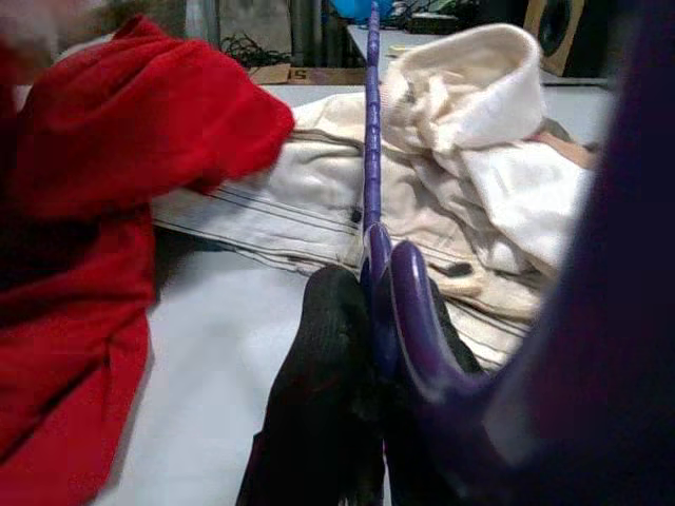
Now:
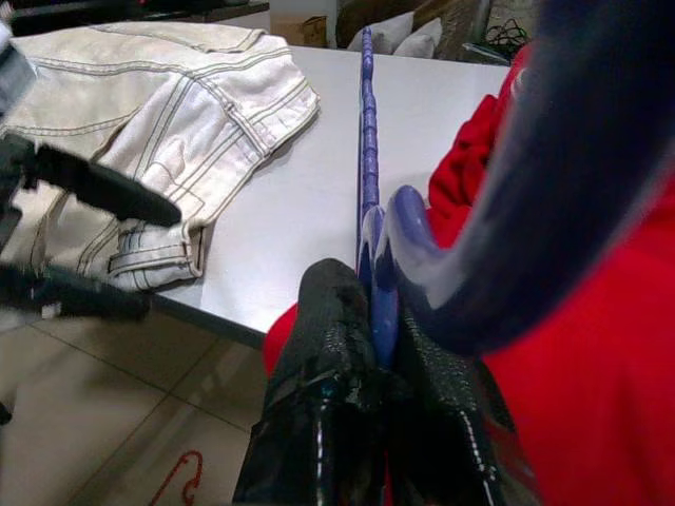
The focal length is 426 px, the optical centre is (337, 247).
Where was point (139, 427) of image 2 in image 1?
out of view
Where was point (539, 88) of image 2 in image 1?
moved
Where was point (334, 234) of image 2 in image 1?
out of view
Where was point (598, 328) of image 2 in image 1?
out of view
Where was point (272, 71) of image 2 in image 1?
out of view
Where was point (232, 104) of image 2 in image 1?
out of view
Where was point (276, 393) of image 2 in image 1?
on the gripper
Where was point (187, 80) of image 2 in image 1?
out of view
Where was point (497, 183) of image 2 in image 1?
on the gripper
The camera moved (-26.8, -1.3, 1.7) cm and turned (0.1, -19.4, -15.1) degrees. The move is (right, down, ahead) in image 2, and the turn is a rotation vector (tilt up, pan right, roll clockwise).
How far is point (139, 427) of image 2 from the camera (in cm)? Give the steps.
Same point in image 1: out of view, so can't triangulate
Depth ≈ 94.7 cm
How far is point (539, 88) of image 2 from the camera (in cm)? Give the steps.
Same point in image 1: it moved, so can't triangulate
Depth ≈ 4.9 cm
